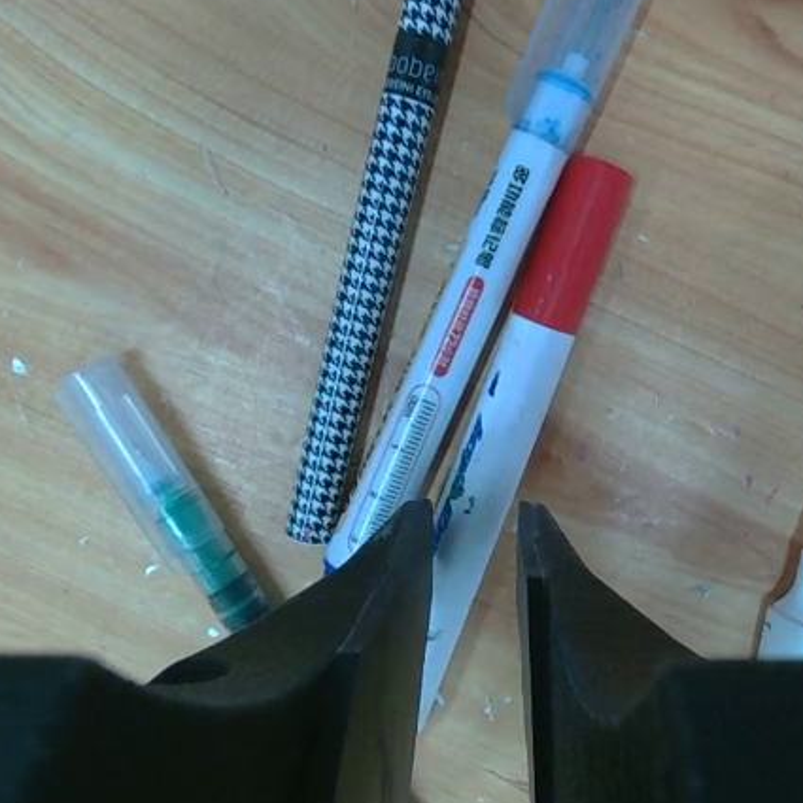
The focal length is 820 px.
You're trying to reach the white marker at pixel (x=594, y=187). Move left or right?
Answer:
I'm going with right.
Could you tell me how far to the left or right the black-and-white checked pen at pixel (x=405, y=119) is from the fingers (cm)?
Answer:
I'd say 1.2cm to the left.
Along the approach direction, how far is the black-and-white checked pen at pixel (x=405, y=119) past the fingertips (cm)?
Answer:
About 5.0cm along the axis.
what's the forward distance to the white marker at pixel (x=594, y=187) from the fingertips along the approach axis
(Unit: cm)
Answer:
The white marker at pixel (x=594, y=187) is 4.2cm ahead.
